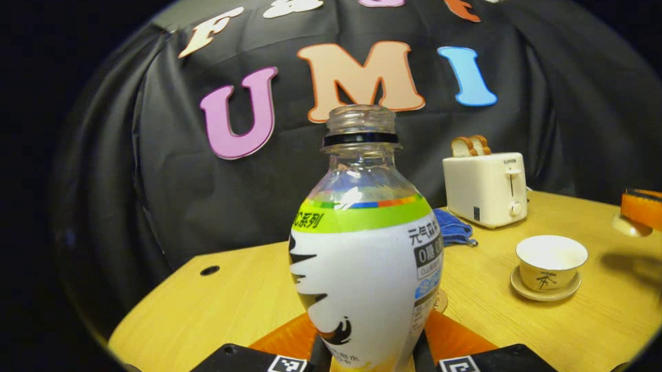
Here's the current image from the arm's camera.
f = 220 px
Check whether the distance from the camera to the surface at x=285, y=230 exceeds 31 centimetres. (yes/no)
Yes
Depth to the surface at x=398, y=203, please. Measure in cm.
It's about 7.1 centimetres away.
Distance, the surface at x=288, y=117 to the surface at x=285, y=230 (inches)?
About 15.9 inches.
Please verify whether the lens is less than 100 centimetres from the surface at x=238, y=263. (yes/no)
Yes
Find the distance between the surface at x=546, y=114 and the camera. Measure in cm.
The camera is 53.8 centimetres from the surface at x=546, y=114.
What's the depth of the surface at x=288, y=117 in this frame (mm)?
645 millimetres, roughly.
